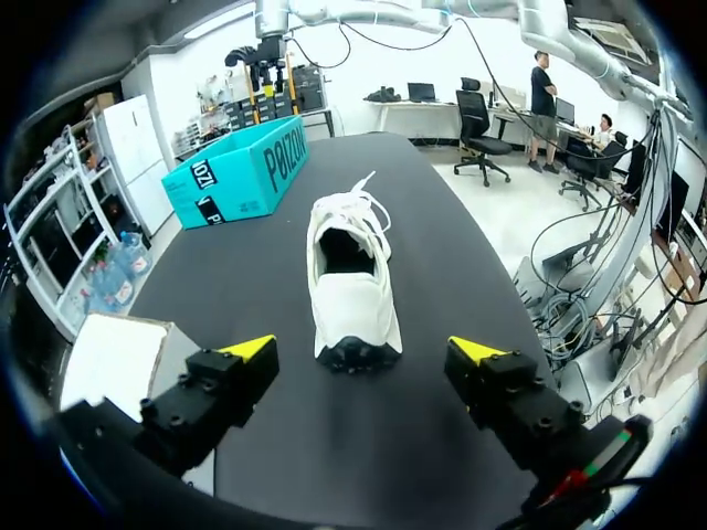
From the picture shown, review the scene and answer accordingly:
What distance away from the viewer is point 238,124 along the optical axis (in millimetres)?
2320

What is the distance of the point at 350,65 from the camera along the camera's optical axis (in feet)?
7.264

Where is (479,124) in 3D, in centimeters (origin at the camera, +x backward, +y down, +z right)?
(-188.6, -141.2, 126.3)

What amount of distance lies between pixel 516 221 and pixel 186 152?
13.425ft

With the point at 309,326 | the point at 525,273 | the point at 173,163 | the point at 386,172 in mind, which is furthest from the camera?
the point at 173,163

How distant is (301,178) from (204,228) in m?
0.292

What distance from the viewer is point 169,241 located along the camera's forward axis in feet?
6.492

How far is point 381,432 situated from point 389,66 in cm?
335.4

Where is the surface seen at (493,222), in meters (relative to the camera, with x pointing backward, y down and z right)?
(-1.598, -0.292, 1.056)

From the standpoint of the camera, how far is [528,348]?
8.07 inches

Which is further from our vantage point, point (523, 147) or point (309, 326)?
point (523, 147)

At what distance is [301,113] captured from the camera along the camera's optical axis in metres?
2.366

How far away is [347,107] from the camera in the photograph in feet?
8.645

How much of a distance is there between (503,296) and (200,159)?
2.662 ft

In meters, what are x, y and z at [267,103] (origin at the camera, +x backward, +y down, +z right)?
(-2.219, -1.915, -1.113)

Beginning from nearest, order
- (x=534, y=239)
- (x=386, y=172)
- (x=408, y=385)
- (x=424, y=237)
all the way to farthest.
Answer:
(x=408, y=385) < (x=424, y=237) < (x=386, y=172) < (x=534, y=239)

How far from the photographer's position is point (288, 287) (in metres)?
0.315

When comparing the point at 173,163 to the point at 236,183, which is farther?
the point at 173,163

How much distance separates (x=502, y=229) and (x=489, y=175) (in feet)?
3.608

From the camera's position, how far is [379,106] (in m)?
2.614

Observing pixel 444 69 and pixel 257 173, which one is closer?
pixel 257 173

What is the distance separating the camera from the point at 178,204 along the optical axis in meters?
0.438

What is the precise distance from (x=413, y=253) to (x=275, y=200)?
333 millimetres
